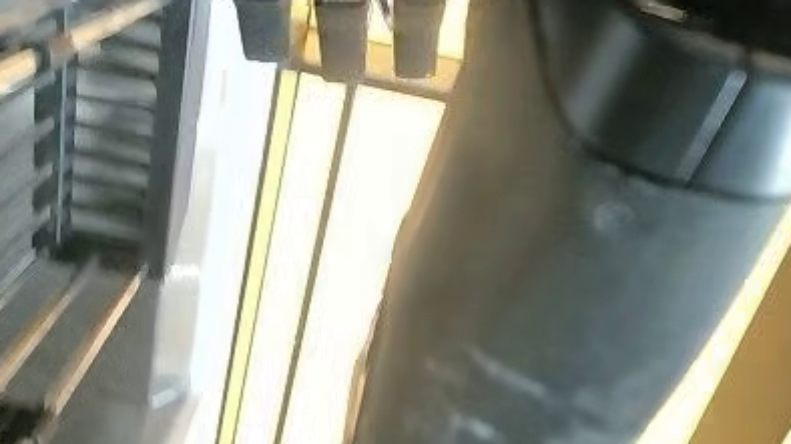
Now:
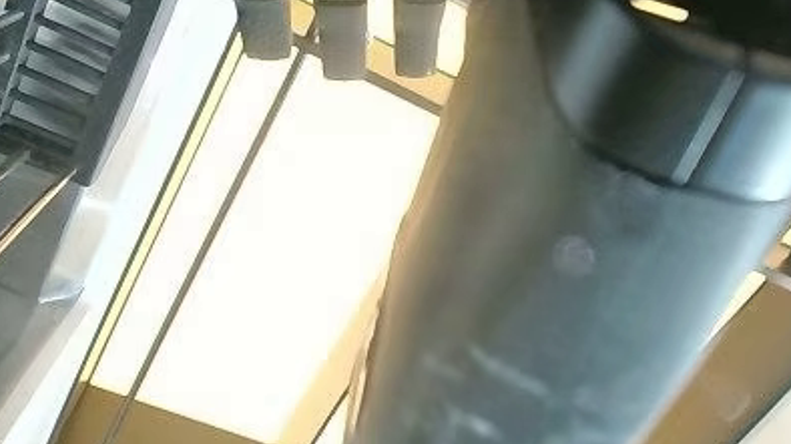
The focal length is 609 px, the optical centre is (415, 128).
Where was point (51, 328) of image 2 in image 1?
[167, 430]
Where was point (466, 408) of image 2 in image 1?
on the gripper
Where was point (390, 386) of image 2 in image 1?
on the gripper
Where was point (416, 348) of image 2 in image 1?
on the gripper
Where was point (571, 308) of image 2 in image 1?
on the gripper
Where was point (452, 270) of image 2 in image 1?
on the gripper
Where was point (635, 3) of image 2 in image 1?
on the gripper
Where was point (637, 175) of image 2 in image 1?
on the gripper
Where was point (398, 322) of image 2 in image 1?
on the gripper
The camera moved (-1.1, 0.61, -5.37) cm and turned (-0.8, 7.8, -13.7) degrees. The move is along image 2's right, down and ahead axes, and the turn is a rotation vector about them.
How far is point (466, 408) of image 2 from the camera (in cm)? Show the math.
Match in image 1: it moves with the camera, so can't triangulate
Depth by eye: about 6.1 cm
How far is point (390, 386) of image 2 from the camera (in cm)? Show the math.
Match in image 1: it moves with the camera, so can't triangulate
Depth by eye: about 6.7 cm
